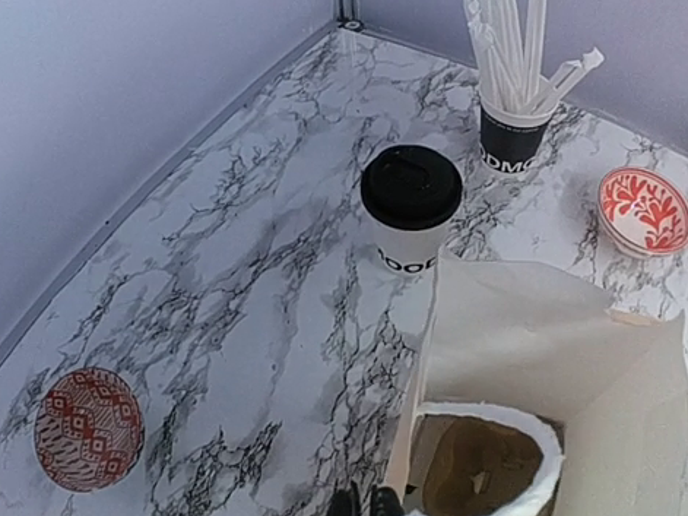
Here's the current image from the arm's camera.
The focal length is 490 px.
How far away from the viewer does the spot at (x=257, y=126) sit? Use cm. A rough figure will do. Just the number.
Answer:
65
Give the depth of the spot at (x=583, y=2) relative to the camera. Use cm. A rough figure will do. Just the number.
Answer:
56
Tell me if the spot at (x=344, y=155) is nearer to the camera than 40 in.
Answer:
yes
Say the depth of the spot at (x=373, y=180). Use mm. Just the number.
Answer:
416
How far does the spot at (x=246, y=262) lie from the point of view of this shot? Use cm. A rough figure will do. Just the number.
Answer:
53
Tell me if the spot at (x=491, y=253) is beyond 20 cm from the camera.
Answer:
yes
